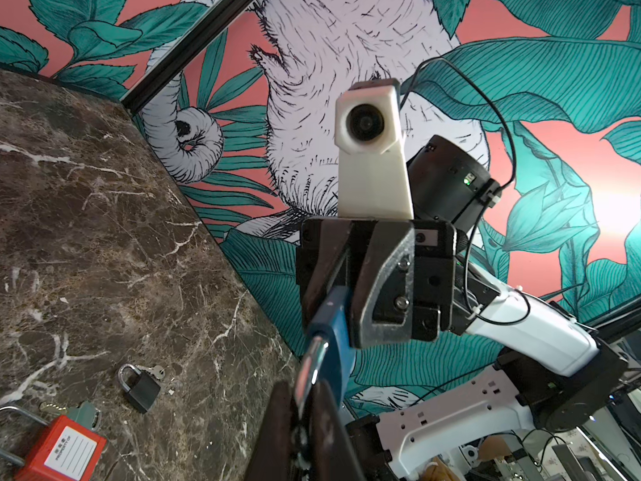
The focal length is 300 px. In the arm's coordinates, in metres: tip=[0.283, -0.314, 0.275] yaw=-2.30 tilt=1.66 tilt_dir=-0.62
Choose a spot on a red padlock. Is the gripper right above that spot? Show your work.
Red padlock: pixel (63, 458)
Where the gripper would land: (297, 398)
Error right in the image ≈ 0.007 m (measured parallel to the ground, though from here the point appears left of the landing spot)
Error up in the image ≈ 0.095 m (measured parallel to the ground, though from here the point appears below the landing spot)
Image right, in the arm's axes = (cos(yaw), sin(yaw)) = (cos(-2.30), sin(-2.30)) = (-0.666, -0.746)
Image up, in the arm's axes = (-sin(yaw), cos(yaw)) = (0.746, -0.666)
Move = error right × image right + error up × image up = 0.007 × (-0.666, -0.746) + 0.095 × (0.746, -0.666) = (0.066, -0.068) m
Target = tip + move = (0.283, -0.314) + (0.066, -0.068) = (0.349, -0.382) m
Distance to move = √(0.066² + (-0.068)²) = 0.095 m
Lined up (within 0.02 m)? 0.095 ≥ 0.02, so no
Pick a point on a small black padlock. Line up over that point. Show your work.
Small black padlock: pixel (143, 393)
Where the gripper would land: (297, 398)
Error right in the image ≈ 0.041 m (measured parallel to the ground, though from here the point appears left of the landing spot)
Error up in the image ≈ 0.184 m
Image right, in the arm's axes = (cos(yaw), sin(yaw)) = (cos(-2.30), sin(-2.30)) = (-0.666, -0.746)
Image up, in the arm's axes = (-sin(yaw), cos(yaw)) = (0.746, -0.666)
Move = error right × image right + error up × image up = 0.041 × (-0.666, -0.746) + 0.184 × (0.746, -0.666) = (0.110, -0.153) m
Target = tip + move = (0.283, -0.314) + (0.110, -0.153) = (0.393, -0.467) m
Distance to move = √(0.110² + (-0.153)²) = 0.188 m
Lined up before moving (within 0.02 m)? 0.188 ≥ 0.02, so no
